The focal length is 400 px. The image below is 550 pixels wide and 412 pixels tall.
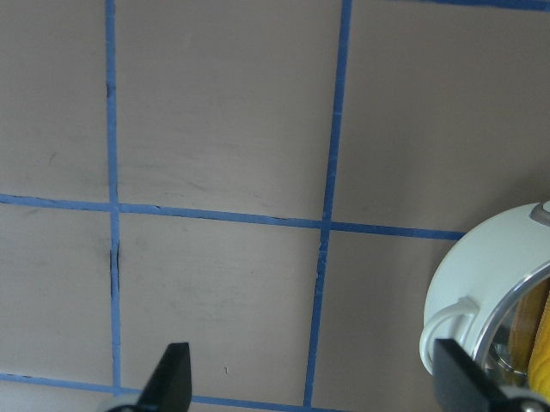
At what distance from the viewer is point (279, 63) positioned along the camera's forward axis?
405 mm

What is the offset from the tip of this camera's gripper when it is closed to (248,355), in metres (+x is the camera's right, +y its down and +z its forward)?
(-0.048, 0.124, 0.320)

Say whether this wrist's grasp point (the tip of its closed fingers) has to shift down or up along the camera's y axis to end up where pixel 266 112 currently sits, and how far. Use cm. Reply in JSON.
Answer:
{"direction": "up", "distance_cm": 15.5}

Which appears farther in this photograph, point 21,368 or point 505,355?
point 21,368

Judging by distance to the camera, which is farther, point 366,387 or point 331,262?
point 366,387

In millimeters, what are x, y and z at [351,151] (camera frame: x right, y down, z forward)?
(76, -57, 420)

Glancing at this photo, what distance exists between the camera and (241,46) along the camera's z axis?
1.321 feet

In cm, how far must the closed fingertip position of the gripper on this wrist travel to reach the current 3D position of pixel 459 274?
24.1

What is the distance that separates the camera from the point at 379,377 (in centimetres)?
47.7

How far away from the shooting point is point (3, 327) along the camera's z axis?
49.0 centimetres

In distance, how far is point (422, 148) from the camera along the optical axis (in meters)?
0.415

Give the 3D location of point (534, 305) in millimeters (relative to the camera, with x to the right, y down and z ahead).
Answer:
(259, 102, 400)

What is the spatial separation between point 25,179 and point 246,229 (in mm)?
255

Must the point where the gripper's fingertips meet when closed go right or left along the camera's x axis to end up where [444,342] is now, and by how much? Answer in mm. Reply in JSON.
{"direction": "right", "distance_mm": 46}

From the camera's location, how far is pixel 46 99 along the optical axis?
0.426 m

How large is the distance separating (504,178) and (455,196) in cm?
5.3

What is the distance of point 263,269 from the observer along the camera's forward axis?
1.492 ft

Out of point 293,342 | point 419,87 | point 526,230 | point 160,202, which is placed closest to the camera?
point 526,230

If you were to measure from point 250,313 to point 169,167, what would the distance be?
0.631 ft

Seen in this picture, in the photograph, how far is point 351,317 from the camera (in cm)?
46.2

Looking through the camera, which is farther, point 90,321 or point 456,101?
point 90,321

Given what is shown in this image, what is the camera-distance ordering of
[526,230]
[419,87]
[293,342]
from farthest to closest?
1. [293,342]
2. [419,87]
3. [526,230]

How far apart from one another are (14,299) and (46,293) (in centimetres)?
4.3

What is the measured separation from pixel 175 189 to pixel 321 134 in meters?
0.170

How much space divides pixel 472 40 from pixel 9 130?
49.5 centimetres

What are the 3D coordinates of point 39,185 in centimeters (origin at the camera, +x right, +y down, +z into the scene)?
(-27.0, -2.2, 44.8)

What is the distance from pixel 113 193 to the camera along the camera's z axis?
1.459 feet
